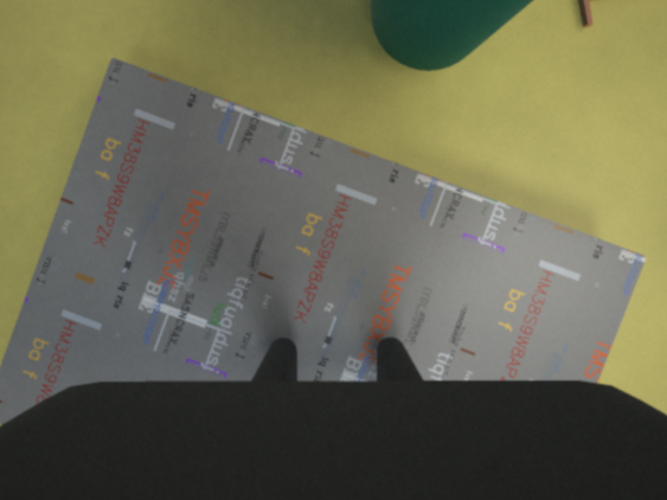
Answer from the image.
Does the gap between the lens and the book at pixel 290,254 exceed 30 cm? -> No
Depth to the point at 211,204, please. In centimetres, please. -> Approx. 16.7 cm
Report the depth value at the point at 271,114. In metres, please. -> Approx. 0.196 m
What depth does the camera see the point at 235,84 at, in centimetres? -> Approx. 19.5 cm
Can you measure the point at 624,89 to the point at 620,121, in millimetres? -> Approx. 15 mm
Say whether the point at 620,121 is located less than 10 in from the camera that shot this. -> Yes
